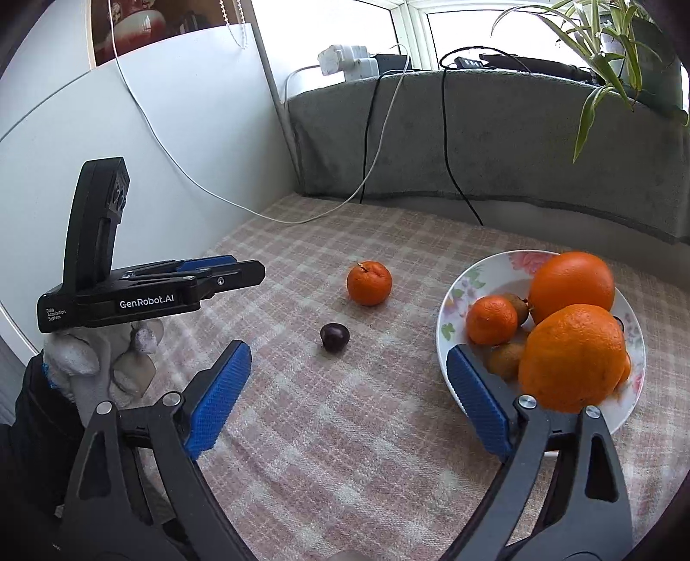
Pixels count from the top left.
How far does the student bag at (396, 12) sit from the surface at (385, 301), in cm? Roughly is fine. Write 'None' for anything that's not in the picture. None
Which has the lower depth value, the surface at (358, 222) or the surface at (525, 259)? the surface at (525, 259)
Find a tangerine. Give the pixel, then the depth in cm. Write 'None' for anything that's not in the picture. (370, 283), 23 cm
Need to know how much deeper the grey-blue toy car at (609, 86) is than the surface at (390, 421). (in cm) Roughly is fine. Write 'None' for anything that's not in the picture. None
